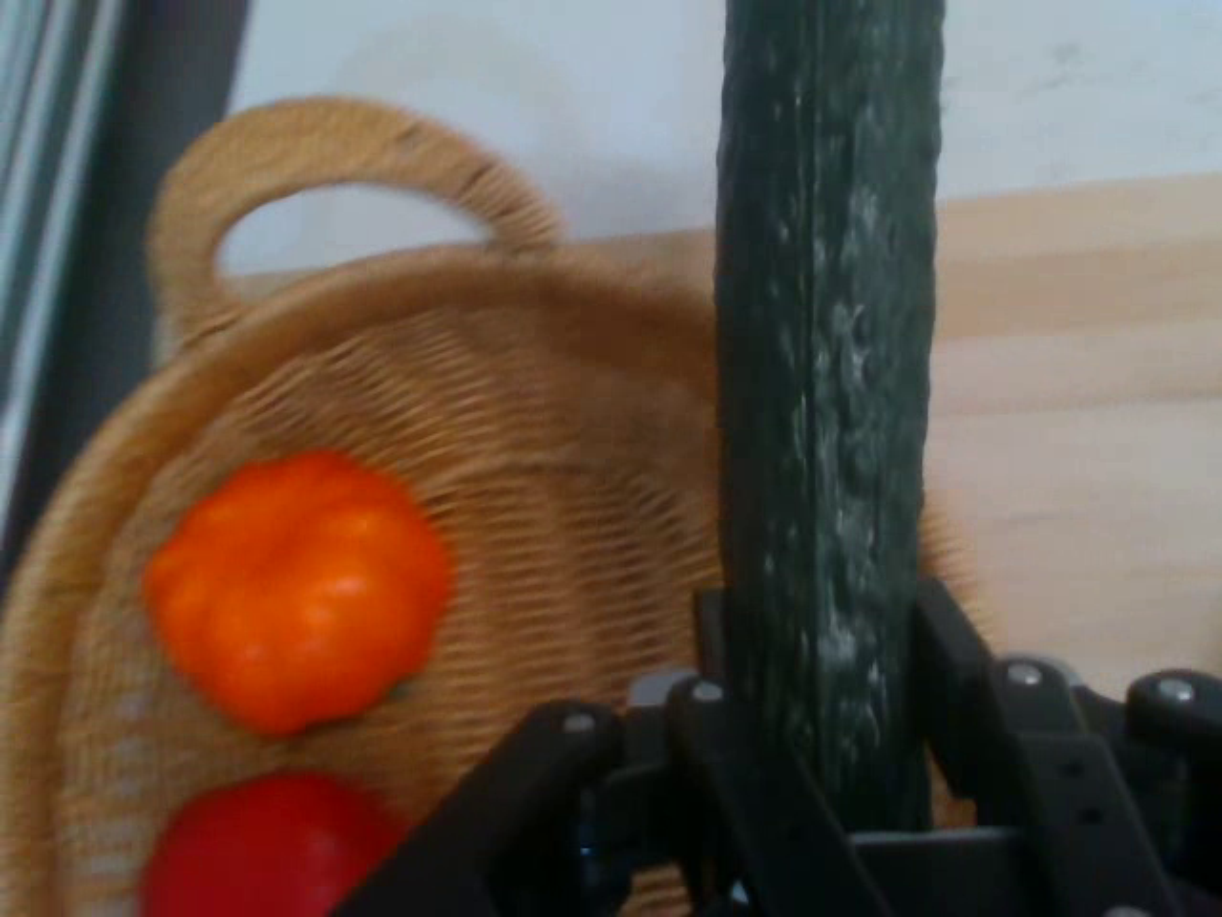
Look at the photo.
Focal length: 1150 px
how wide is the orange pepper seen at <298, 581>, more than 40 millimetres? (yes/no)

yes

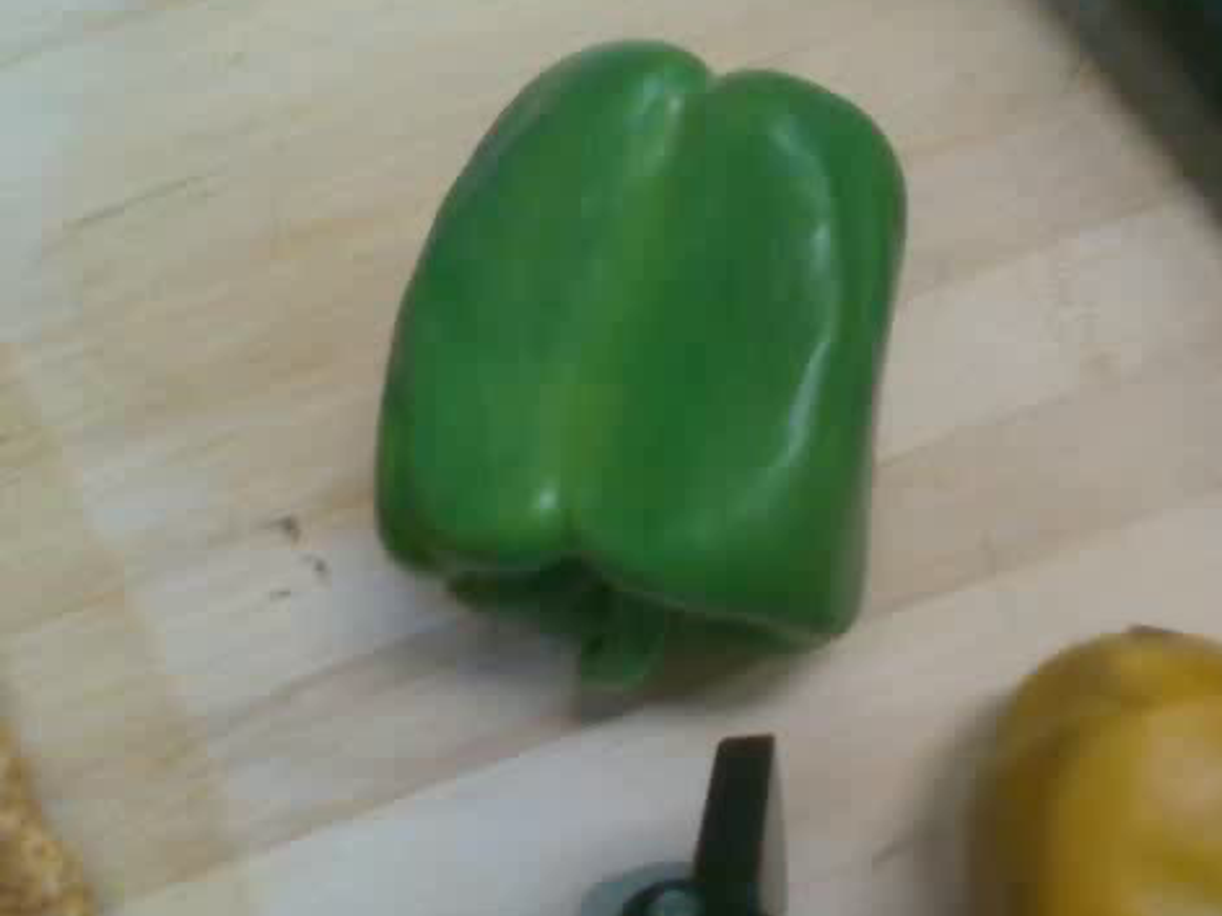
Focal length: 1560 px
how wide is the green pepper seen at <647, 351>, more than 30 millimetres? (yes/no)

yes

